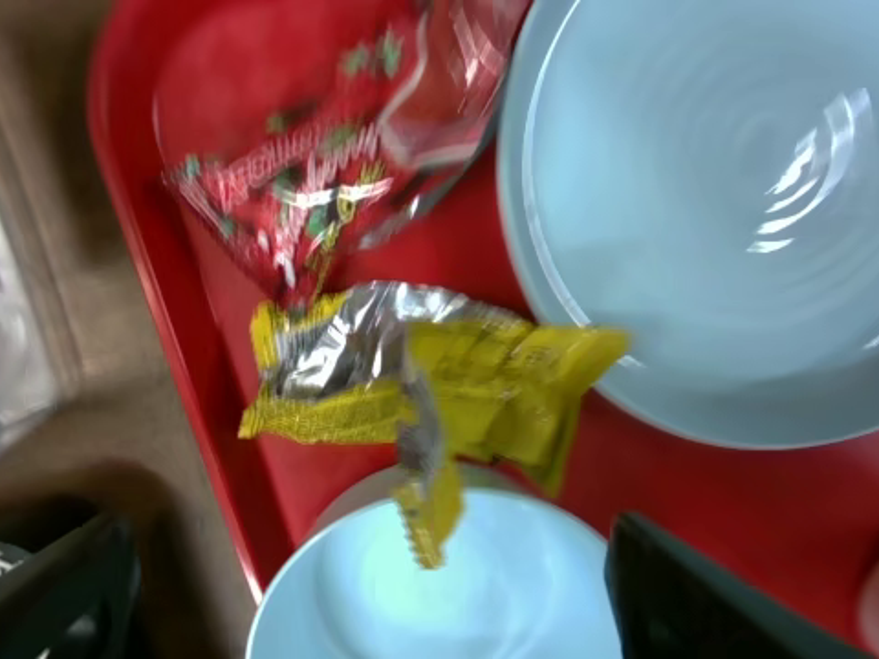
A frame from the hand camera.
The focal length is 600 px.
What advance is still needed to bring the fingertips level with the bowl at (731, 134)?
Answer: 4.9 inches from the fingertips.
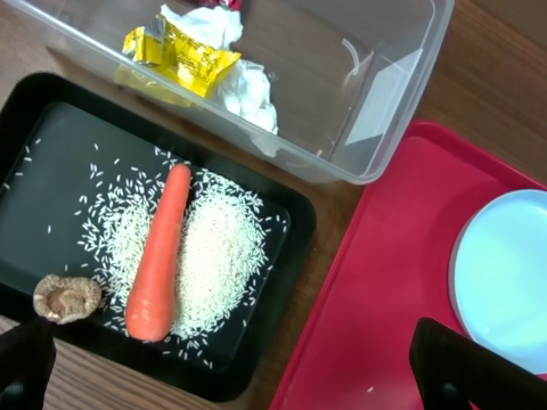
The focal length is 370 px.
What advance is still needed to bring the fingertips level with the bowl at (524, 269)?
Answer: 10.0 inches from the fingertips.
